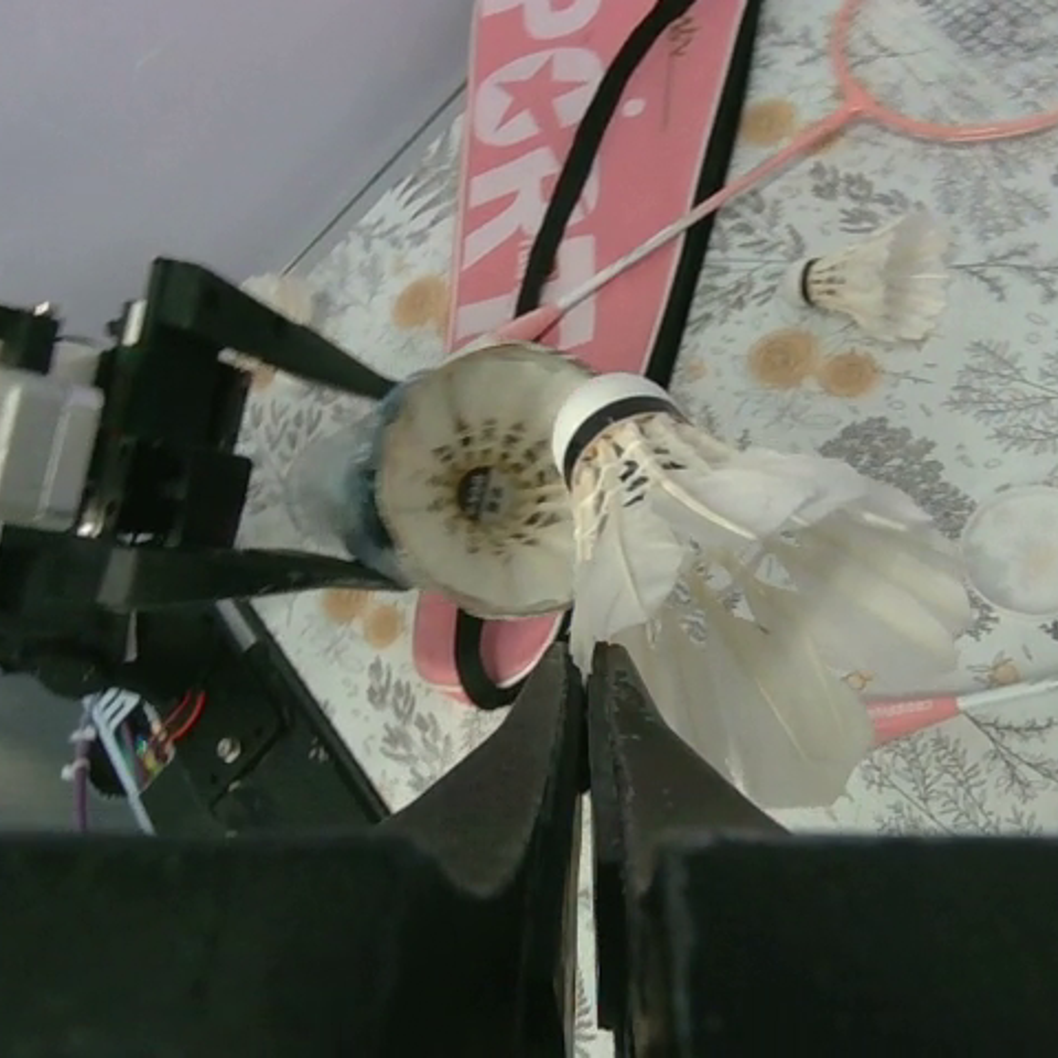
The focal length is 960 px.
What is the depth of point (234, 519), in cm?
39.7
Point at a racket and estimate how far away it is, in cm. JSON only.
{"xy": [964, 71], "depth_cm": 56.5}
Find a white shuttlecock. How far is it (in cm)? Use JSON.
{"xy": [878, 281], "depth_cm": 47.3}
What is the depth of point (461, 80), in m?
0.819
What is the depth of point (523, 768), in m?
0.091
